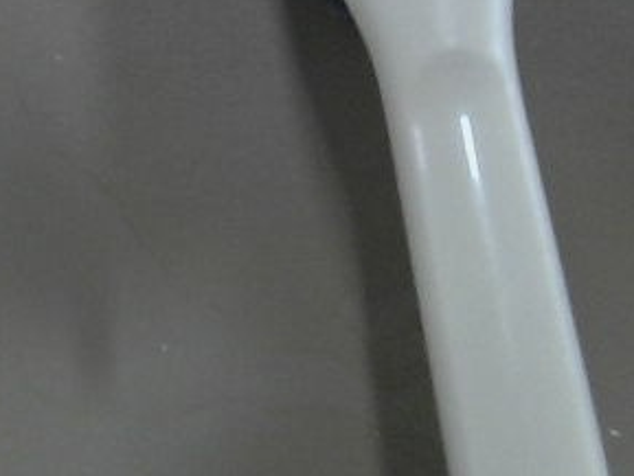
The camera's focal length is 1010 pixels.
Is the spot at (141, 211) out past 40 centimetres from the camera?
Options: No | Yes
No

Check whether the distance from the camera to the spot at (75, 99) exceeds 14 centimetres.
Options: No | Yes
Yes

Guess how far the spot at (62, 378) is from the lens.
Options: 24 centimetres | 51 centimetres
24 centimetres

Does the spot at (244, 130) lie beyond 18 centimetres of the camera?
Options: Yes | No
Yes

What's the range from the camera to the spot at (38, 360)?
Options: 16 centimetres | 24 centimetres
24 centimetres

Please report the distance between the lens and the spot at (77, 255).
Options: 7 centimetres | 23 centimetres | 13 centimetres
23 centimetres

